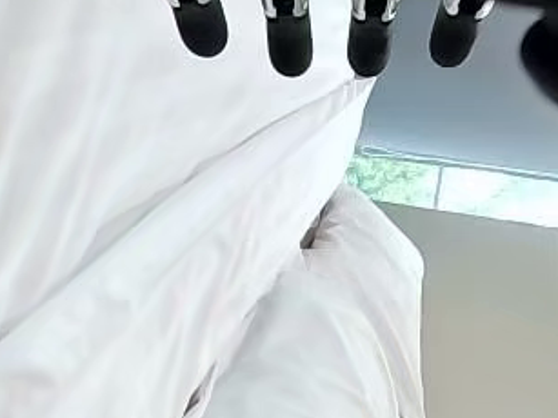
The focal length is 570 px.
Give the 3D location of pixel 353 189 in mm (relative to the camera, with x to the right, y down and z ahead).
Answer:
(158, -40, 1189)

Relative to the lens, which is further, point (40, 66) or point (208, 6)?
point (40, 66)

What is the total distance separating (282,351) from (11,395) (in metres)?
0.46

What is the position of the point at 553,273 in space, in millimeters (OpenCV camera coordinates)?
(661, 158, 1298)

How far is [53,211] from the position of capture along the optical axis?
409 mm

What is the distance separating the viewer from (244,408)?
2.367ft

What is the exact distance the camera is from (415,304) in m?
1.07

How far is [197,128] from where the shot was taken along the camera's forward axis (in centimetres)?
56.9

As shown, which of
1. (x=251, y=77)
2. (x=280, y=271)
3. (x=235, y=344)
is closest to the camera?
(x=251, y=77)

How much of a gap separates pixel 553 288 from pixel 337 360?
2.305ft

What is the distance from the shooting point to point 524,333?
1146mm

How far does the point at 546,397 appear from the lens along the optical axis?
1.02 metres

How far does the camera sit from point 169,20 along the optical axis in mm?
458

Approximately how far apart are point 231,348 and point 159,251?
12.28 inches

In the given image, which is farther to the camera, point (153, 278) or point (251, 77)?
point (251, 77)

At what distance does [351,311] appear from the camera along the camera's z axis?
90.7cm

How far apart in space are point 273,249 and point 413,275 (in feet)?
1.24

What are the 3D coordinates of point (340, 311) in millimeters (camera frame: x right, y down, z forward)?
(98, 161, 891)

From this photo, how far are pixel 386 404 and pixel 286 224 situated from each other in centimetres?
31.1

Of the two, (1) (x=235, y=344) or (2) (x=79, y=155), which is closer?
(2) (x=79, y=155)

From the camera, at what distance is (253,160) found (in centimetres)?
69.5

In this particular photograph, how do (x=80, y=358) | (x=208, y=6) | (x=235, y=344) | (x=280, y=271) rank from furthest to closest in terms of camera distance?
(x=280, y=271)
(x=235, y=344)
(x=80, y=358)
(x=208, y=6)

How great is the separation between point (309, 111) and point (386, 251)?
356mm
